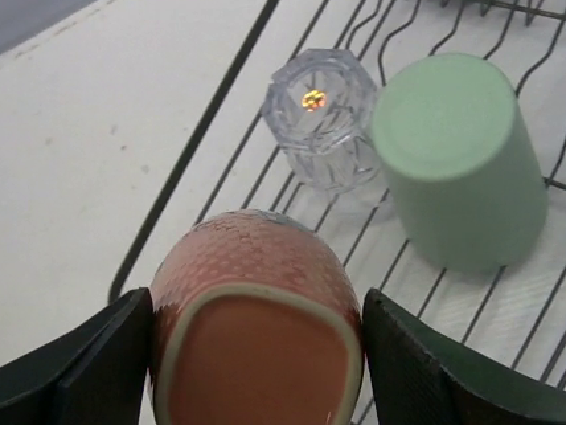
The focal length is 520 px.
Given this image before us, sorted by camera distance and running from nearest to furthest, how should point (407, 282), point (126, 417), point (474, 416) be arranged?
point (474, 416), point (126, 417), point (407, 282)

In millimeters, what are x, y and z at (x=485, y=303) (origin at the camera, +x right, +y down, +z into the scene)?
(129, 58, 334)

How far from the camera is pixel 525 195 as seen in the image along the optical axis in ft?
0.857

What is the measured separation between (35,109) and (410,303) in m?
0.466

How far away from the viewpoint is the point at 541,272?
1.076ft

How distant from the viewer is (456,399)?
0.076 metres

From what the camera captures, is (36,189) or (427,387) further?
(36,189)

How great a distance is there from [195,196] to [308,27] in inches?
6.97

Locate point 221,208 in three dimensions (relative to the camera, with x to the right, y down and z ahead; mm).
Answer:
(-52, -3, 438)

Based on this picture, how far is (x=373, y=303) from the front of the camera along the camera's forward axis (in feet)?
0.436

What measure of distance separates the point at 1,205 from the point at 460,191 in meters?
0.501

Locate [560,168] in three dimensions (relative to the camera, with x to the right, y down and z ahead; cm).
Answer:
(17.9, -2.8, 34.3)

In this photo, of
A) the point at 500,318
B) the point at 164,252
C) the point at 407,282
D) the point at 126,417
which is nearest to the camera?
the point at 126,417

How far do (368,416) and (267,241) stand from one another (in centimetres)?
24.0

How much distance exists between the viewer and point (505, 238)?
28.6cm

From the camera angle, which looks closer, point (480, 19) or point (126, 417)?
point (126, 417)

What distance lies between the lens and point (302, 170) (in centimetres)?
32.4

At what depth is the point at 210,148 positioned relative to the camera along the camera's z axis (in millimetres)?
461

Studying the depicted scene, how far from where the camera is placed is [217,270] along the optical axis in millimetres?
134

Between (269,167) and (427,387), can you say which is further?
(269,167)

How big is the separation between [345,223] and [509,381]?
0.308 m

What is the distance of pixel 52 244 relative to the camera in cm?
50.3

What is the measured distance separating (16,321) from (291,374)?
0.453 metres
